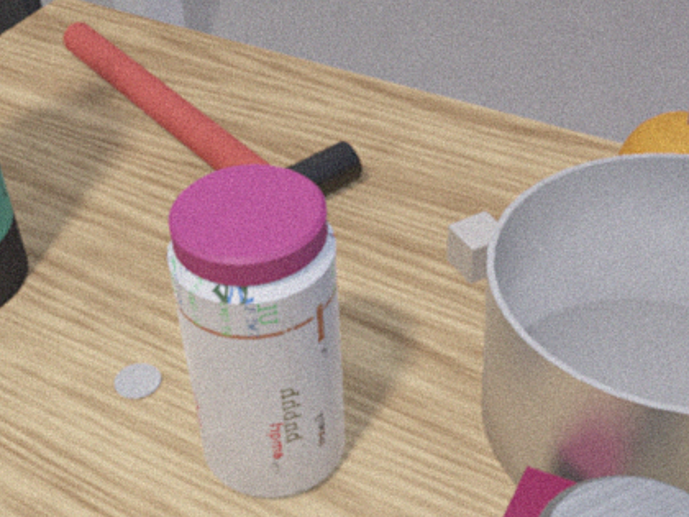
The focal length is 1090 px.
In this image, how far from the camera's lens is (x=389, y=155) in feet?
2.352

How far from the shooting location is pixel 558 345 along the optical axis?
1.885 feet

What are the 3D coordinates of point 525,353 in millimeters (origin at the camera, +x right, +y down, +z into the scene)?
(74, 40, 454)

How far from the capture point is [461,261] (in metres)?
0.620

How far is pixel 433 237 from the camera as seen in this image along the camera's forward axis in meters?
0.652

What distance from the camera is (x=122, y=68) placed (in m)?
0.768

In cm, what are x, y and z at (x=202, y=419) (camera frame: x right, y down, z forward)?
(-6.5, 7.3, 48.9)

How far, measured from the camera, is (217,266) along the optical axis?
415mm

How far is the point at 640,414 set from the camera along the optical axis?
1.398ft

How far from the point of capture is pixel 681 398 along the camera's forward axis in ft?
1.787

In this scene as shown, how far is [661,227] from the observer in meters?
0.568
